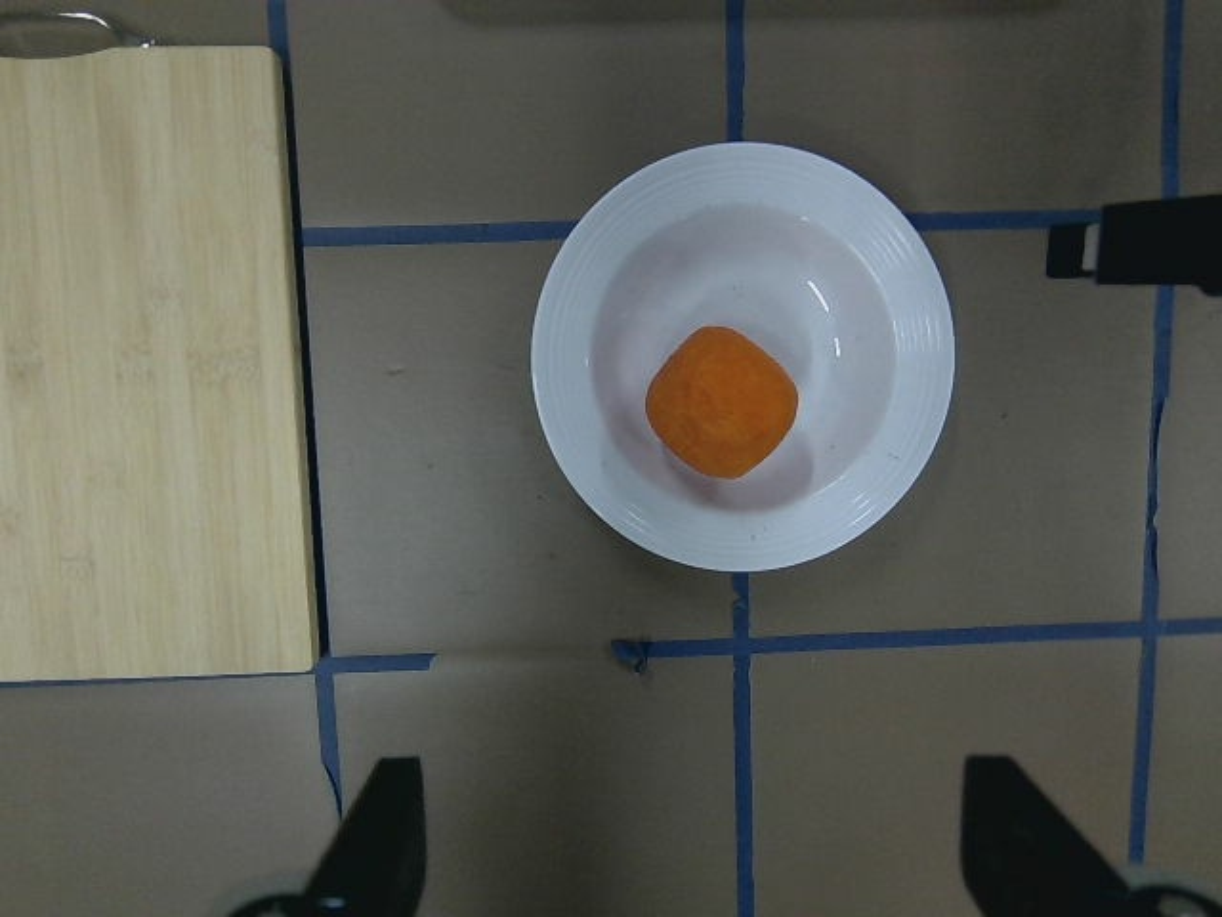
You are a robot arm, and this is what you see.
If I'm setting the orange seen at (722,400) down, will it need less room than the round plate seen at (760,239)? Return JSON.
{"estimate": "yes"}
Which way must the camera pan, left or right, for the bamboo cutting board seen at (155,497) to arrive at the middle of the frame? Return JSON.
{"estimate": "left"}
